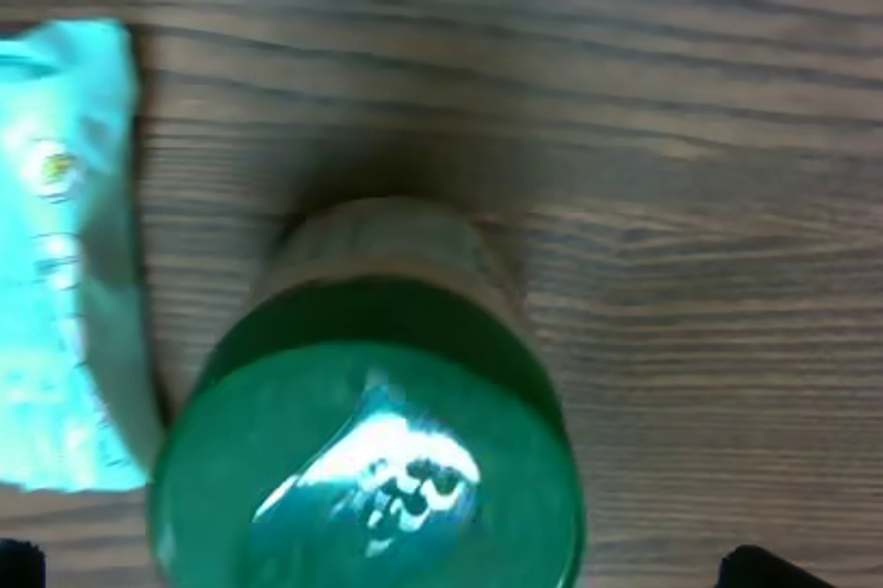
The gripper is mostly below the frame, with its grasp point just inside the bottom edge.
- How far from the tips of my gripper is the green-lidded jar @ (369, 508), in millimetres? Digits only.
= 9
